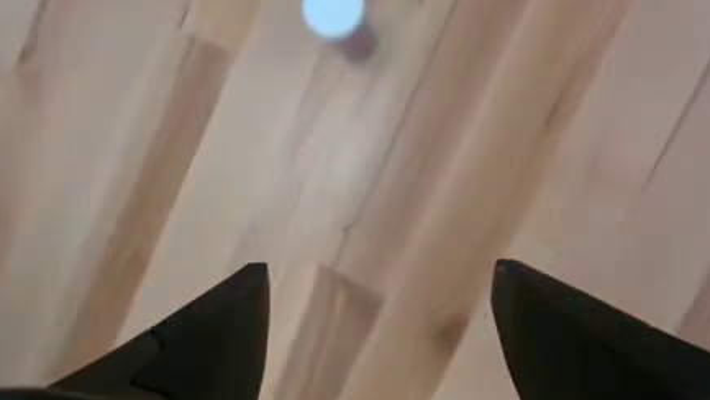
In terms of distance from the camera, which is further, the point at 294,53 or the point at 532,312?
the point at 294,53

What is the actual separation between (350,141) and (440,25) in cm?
7.6

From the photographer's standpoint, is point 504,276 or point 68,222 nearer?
point 504,276

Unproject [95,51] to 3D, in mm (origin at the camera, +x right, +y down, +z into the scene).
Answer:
(-153, -88, 305)

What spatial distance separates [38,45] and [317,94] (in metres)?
0.177

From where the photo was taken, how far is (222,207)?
29.6 centimetres

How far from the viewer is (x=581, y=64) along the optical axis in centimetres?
26.4

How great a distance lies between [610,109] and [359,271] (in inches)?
5.87

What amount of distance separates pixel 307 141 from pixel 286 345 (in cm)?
11.3

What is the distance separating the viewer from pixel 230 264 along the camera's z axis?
11.70 inches

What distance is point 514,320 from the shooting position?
9.8 cm

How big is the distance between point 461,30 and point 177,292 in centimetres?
21.2

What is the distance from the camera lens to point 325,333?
0.290 metres

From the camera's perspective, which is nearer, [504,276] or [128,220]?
[504,276]

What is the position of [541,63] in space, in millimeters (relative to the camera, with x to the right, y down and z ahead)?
(93, -68, 267)

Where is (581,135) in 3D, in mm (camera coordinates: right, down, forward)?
(111, -32, 266)

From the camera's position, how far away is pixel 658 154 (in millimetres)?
261

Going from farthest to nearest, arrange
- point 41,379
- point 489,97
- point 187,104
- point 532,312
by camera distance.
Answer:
point 41,379 → point 187,104 → point 489,97 → point 532,312

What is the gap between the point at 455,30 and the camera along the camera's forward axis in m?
0.273

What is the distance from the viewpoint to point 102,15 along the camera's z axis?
0.303 m

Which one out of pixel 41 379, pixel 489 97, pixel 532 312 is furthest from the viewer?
pixel 41 379

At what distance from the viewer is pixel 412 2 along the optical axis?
27.6 cm

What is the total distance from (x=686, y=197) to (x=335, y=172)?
0.563 ft
